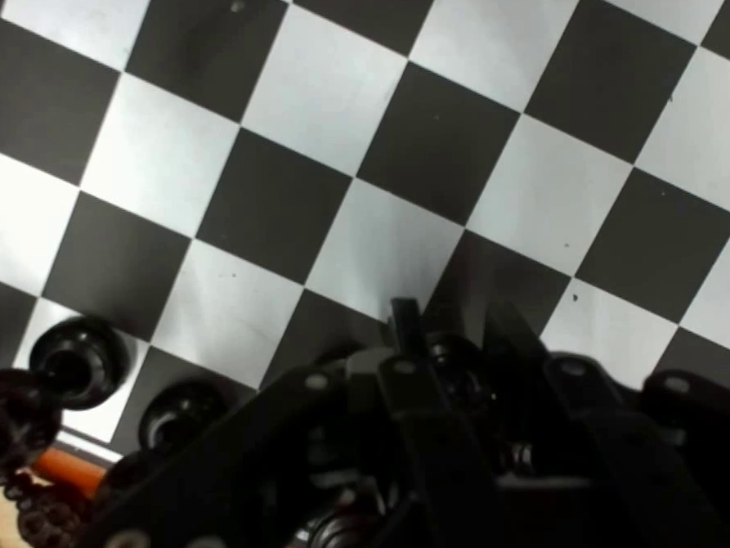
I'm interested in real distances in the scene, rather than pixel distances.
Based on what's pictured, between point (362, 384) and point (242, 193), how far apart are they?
0.090 meters

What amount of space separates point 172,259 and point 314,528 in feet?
0.346

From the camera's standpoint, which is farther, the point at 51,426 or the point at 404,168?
the point at 404,168

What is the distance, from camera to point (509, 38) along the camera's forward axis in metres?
0.185

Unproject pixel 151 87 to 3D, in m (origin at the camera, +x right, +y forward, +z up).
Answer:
(-0.066, 0.185, 0.058)

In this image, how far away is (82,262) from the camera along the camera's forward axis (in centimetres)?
19.5

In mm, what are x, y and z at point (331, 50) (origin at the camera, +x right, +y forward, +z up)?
(-10, 184, 69)

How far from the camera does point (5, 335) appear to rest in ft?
0.653

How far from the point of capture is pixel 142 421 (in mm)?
199

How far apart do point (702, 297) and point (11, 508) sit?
264mm

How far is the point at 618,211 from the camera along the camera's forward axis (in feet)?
0.642

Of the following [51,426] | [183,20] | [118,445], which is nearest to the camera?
[51,426]

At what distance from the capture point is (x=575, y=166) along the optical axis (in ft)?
0.632

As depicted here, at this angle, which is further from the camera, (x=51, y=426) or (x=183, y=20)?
(x=183, y=20)

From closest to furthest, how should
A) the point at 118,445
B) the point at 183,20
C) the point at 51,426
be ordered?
the point at 51,426 < the point at 183,20 < the point at 118,445

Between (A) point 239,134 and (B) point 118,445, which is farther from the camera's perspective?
(B) point 118,445

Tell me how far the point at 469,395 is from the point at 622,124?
10.0 cm

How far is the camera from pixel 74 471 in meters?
0.212

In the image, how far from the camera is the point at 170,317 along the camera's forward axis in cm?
19.9

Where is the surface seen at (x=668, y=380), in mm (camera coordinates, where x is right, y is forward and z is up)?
(61, 122, -21)

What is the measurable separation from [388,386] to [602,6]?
0.455 ft

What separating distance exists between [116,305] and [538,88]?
153 millimetres

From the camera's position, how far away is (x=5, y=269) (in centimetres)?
19.5
